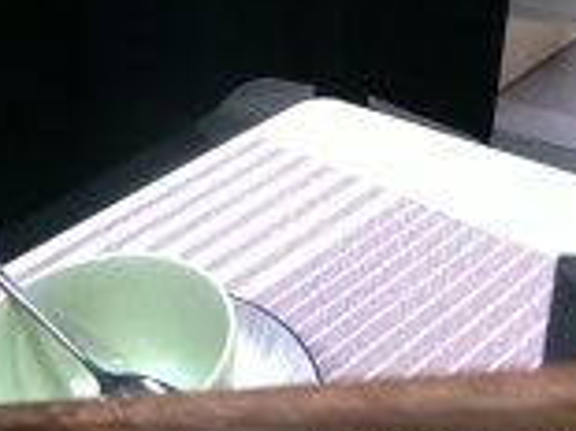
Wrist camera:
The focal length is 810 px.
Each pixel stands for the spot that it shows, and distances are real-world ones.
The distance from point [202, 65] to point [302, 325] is 1.37 m.
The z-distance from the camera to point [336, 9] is 1.61 m.
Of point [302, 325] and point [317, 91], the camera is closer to point [302, 325].
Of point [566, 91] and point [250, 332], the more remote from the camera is point [566, 91].
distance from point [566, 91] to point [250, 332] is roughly 1.73 m
